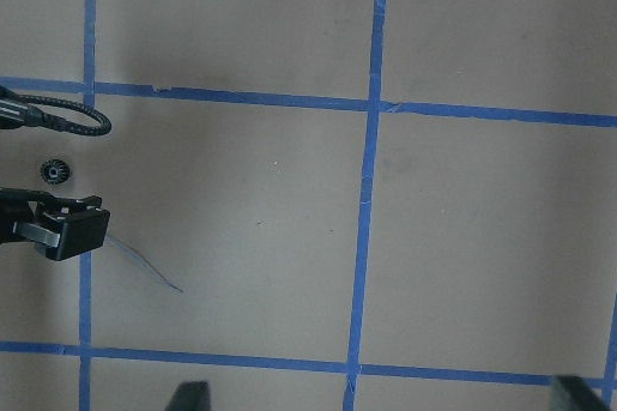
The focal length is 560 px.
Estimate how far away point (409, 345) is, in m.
0.51
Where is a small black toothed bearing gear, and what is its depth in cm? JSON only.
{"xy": [54, 171], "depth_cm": 48.3}
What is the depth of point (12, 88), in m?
0.48
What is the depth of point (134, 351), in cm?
51.0
